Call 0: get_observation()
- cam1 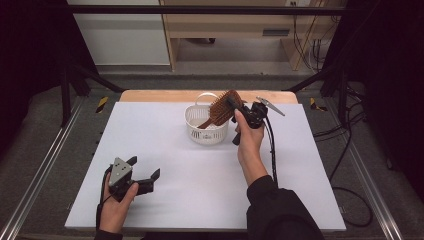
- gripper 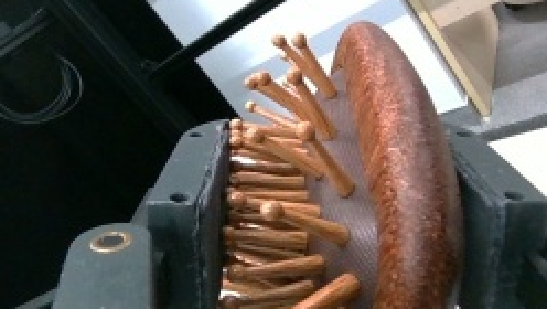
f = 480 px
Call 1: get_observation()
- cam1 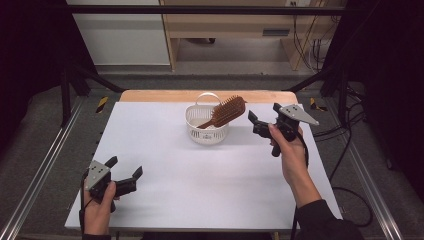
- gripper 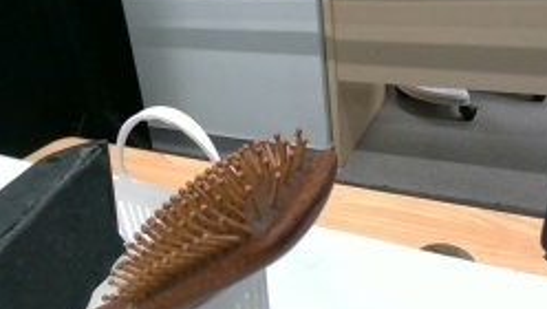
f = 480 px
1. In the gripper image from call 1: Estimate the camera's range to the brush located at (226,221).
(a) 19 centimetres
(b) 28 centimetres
(a) 19 centimetres
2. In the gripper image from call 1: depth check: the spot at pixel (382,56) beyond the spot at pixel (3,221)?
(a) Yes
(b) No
(a) Yes
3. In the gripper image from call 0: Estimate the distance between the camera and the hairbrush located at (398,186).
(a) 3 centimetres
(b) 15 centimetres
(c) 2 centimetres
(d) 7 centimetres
(d) 7 centimetres
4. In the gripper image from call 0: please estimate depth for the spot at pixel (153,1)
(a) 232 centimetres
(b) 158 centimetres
(b) 158 centimetres
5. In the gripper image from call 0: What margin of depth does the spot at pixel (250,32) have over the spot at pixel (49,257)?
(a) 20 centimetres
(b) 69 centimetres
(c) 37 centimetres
(a) 20 centimetres
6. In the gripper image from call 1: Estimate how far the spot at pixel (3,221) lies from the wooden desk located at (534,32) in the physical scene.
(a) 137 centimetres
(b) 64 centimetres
(a) 137 centimetres
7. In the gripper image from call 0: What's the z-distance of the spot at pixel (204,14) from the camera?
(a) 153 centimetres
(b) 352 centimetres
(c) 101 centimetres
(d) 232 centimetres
(a) 153 centimetres
